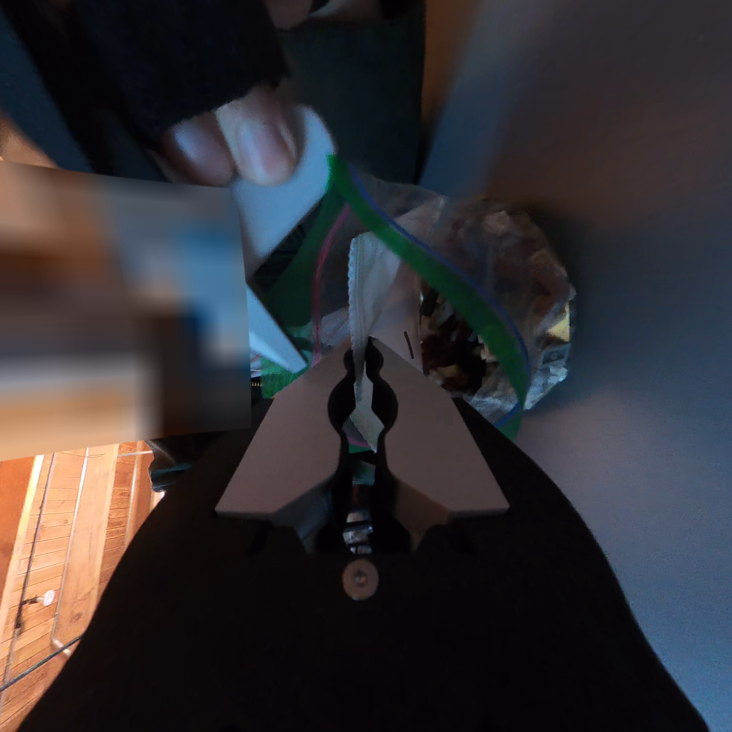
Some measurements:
Question: does pixel (65,566) exceed 700 centimeters in distance from the camera
Answer: No

Question: How far is pixel (103,460) from where the picture was taken? Tell me briefly.
Answer: Around 389.7 centimeters.

Question: The bag at (503,277) vs pixel (290,207): is the first one nearer the camera?
Answer: No

Question: what depth is the white serrated-edge packet at (366,293) at
Tell me briefly.
Answer: It's about 11.9 centimeters away.

Question: So how far away from us is pixel (366,523) in this picture? Tell me briefly.
Answer: It's about 63.9 centimeters away.

Question: Please determine whether pixel (432,415) is closer to the camera than pixel (407,186).
Answer: Yes

